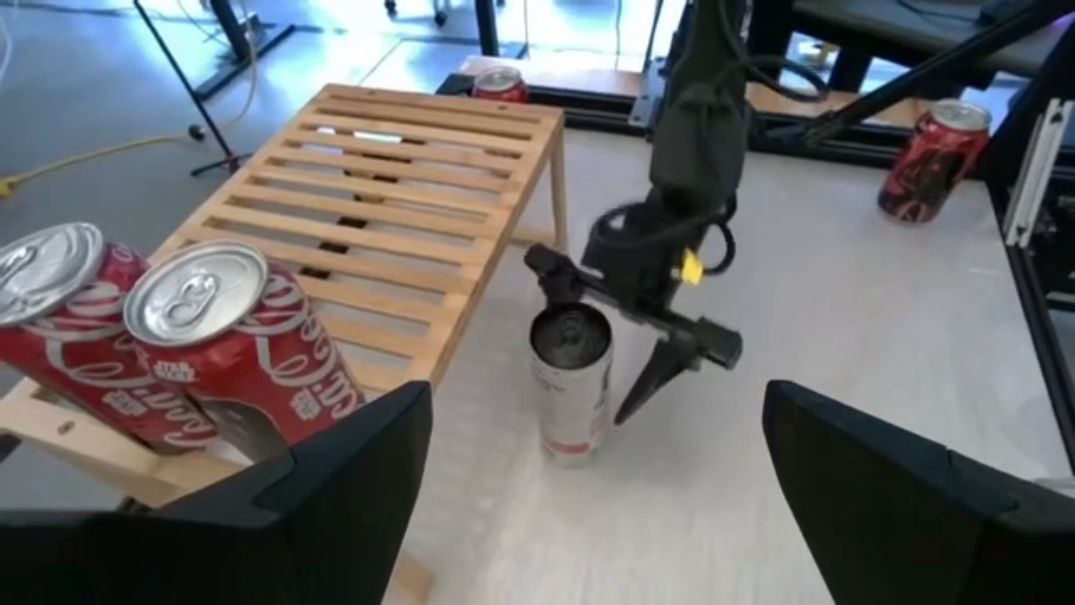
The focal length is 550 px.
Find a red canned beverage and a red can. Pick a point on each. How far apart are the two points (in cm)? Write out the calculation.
Red canned beverage: pixel (232, 343), depth ≈ 20.3 cm
Red can: pixel (69, 274), depth ≈ 21.3 cm
Gap in the image plane ≈ 7.6 cm
Depth gap = 21.3 - 20.3 = 1.0 cm
Straight-line distance = sqrt(gap in the image plane^2 + depth gap^2) = sqrt(7.6^2 + 1.0^2) = 7.7 cm
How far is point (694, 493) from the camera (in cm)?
44.1
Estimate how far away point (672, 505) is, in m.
0.44
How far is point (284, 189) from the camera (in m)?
0.46
